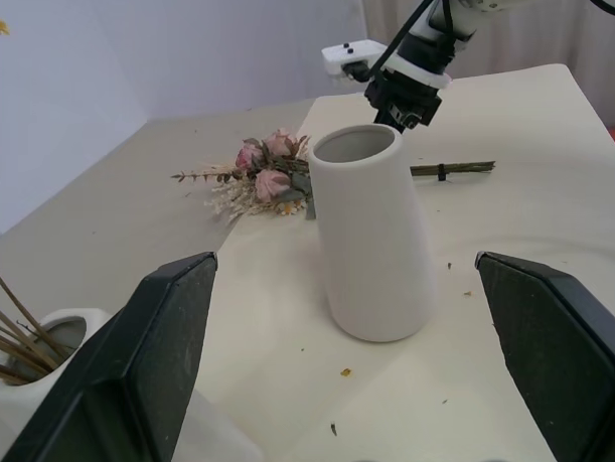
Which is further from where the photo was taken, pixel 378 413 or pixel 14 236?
pixel 14 236

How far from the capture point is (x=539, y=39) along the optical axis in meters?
1.157

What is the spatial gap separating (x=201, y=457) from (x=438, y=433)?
0.432ft

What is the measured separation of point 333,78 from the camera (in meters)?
0.377

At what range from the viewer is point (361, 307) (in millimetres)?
262

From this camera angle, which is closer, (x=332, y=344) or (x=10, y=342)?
(x=10, y=342)

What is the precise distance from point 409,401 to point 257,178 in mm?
296

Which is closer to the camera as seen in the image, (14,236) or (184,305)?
(184,305)

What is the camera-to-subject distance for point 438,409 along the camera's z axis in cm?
23.5

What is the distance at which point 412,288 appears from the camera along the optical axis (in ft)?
0.853

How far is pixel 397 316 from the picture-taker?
0.867ft

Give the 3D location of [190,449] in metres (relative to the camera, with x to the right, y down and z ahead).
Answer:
(-0.053, 0.099, 0.175)

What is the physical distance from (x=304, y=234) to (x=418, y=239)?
0.571 feet

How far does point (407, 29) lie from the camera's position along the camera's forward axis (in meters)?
0.353

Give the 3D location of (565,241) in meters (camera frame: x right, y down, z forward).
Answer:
(0.208, 0.008, 0.315)

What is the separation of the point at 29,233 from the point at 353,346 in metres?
0.539

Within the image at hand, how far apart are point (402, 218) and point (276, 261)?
0.585 feet

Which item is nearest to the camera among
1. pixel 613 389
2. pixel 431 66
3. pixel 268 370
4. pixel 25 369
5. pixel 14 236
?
pixel 613 389

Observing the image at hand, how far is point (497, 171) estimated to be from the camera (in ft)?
1.362

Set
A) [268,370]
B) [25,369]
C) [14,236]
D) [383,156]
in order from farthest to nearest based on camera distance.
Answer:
[14,236] > [268,370] > [383,156] > [25,369]

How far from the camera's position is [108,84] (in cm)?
77.4

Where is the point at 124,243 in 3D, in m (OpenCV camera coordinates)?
(-0.226, 0.015, 0.488)

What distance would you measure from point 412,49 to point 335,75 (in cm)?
7.2
